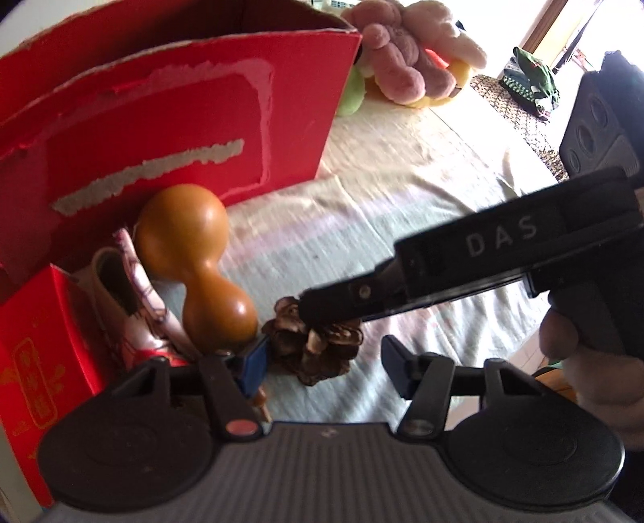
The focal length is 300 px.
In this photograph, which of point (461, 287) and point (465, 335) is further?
point (465, 335)

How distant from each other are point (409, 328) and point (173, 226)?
0.159 meters

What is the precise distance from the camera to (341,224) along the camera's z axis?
8.81 inches

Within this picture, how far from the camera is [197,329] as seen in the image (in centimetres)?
13.1

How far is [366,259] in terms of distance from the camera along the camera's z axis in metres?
0.215

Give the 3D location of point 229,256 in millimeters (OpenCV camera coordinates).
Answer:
(-67, -7, 190)

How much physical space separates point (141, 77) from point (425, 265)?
132mm

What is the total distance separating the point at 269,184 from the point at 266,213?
0.075 ft

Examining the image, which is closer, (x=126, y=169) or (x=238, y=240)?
(x=126, y=169)

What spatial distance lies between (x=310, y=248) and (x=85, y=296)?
0.523 ft

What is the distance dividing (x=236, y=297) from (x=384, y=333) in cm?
10.0

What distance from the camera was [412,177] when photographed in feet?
0.890

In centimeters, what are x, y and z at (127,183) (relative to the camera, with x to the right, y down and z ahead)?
(-11.1, -4.5, 13.1)

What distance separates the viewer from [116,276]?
12.7cm

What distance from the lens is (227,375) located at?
86 mm

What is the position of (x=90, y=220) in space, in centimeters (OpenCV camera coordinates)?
(-14.0, -2.7, 13.0)

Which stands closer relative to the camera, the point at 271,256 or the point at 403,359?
the point at 403,359

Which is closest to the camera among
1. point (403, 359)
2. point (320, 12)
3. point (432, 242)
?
point (432, 242)

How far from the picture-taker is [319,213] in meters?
0.223

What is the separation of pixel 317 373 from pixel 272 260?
0.275 feet

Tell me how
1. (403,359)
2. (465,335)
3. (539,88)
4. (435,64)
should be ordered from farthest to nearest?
(539,88) > (435,64) > (465,335) > (403,359)

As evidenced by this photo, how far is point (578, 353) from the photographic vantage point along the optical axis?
0.087m

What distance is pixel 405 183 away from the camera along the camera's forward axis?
0.265 metres
